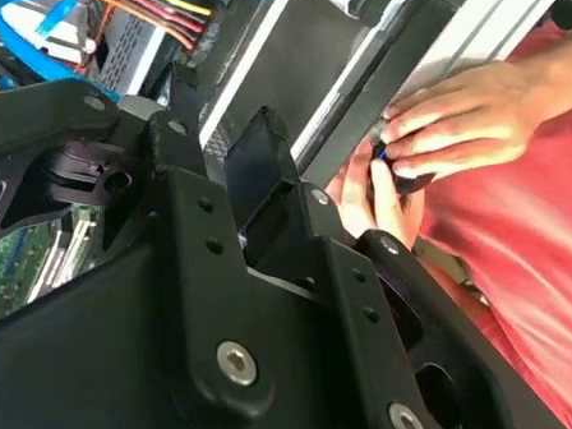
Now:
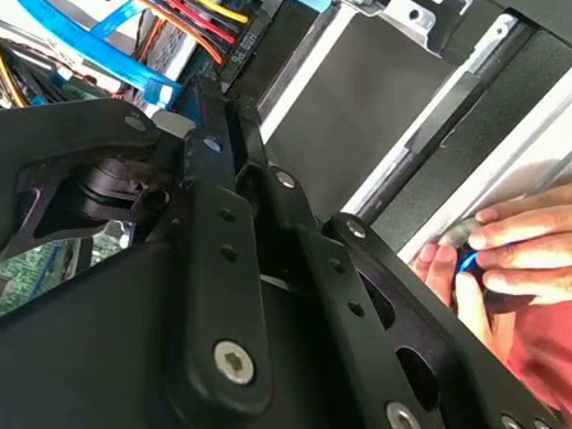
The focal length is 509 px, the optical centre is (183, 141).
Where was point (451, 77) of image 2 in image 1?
[367, 35]
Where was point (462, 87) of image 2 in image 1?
[376, 42]
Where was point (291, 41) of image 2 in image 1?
[243, 21]
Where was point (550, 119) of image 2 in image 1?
hidden
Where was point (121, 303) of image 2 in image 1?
on the gripper
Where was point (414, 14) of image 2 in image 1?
out of view
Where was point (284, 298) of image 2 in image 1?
on the gripper
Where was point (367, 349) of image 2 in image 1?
on the gripper
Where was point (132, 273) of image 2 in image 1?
on the gripper
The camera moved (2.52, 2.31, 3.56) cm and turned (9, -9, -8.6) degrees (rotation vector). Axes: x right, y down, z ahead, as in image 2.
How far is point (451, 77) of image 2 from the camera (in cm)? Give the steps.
Same point in image 1: (367, 35)
Lens distortion: small
Corrected for the turn = (367, 35) rotated by (-9, 9, 8.6) degrees = (468, 148)
Shift in y = 148 − 77 = 71 px
Pixels from centre = 148 − 141 = 7 px
Depth = (focal length × move down − pixels from centre × move ahead) ÷ shift = (509 × 2.31 − 7 × 3.56) ÷ 71 = (1175.79 − 24.92) ÷ 71 = 1150.87 ÷ 71 = 16.2 cm
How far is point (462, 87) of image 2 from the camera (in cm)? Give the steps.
Same point in image 1: (376, 42)
Lens distortion: small
Corrected for the turn = (376, 42) rotated by (-9, 9, 8.6) degrees = (478, 156)
Shift in y = 156 − 87 = 69 px
Pixels from centre = 156 − 141 = 15 px
Depth = (focal length × move down − pixels from centre × move ahead) ÷ shift = (509 × 2.31 − 15 × 3.56) ÷ 69 = (1175.79 − 53.4) ÷ 69 = 1122.39 ÷ 69 = 16.3 cm
